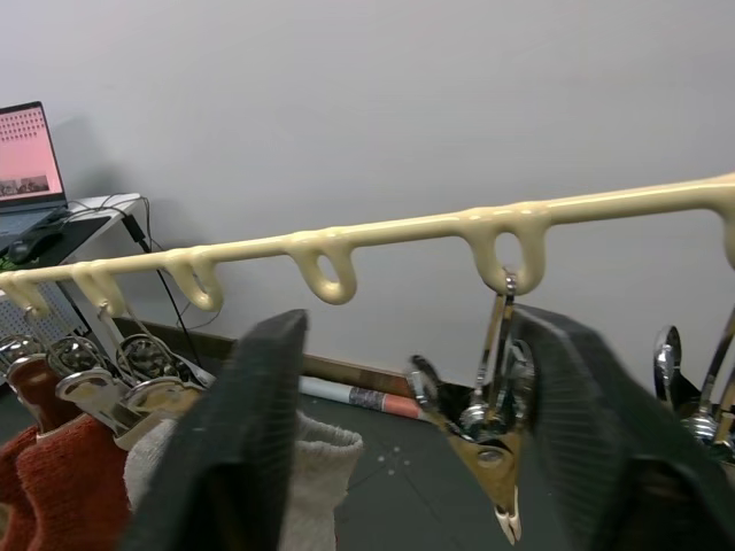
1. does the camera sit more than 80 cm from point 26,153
Yes.
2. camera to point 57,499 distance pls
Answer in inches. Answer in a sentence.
The distance between the lens and point 57,499 is 6.0 in.
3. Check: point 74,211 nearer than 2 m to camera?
Yes.
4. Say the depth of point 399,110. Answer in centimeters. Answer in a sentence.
In this image, the depth of point 399,110 is roughly 81.5 cm.
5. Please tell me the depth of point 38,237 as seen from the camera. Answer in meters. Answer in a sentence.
The range from the camera to point 38,237 is 0.901 m.
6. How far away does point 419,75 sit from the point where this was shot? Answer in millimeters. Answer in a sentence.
Point 419,75 has a depth from the camera of 772 mm.
